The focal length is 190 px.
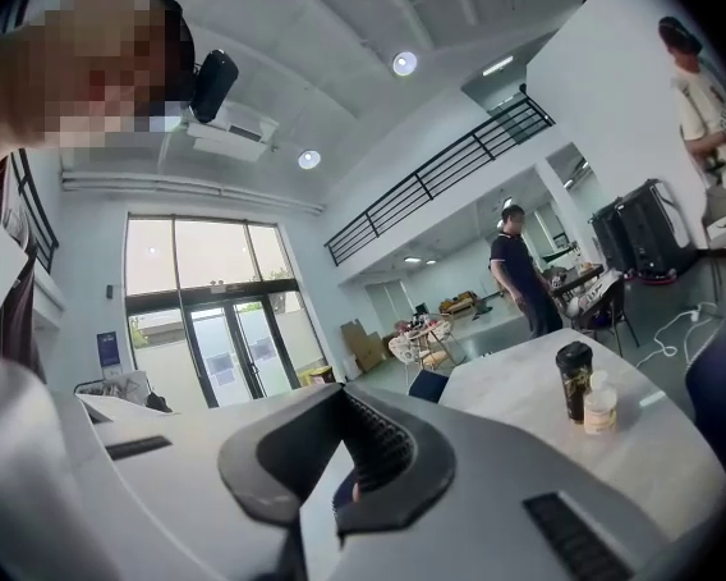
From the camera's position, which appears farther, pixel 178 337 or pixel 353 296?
pixel 353 296

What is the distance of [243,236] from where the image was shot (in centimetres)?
394.1

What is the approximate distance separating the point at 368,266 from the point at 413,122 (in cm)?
376.1

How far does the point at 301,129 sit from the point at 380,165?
217.6 centimetres

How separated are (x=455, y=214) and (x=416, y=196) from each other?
979 mm

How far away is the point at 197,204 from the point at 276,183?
224.8cm

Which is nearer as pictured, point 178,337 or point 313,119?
point 178,337

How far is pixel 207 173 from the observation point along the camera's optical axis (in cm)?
310.2

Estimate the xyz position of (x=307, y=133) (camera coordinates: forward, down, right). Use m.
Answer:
(3.952, -3.963, -1.330)

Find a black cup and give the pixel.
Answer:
(575, 383)

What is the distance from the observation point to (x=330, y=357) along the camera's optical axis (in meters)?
4.279

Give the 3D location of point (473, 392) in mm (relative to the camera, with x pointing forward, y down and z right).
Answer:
(660, 397, 441)

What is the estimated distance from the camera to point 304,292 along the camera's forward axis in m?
4.489

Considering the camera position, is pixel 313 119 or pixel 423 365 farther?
pixel 313 119

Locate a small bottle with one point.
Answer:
[601,406]

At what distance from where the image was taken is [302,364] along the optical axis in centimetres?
386.8

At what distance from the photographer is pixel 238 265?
3597 millimetres

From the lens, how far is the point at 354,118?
161.65 inches

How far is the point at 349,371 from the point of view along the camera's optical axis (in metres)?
4.269
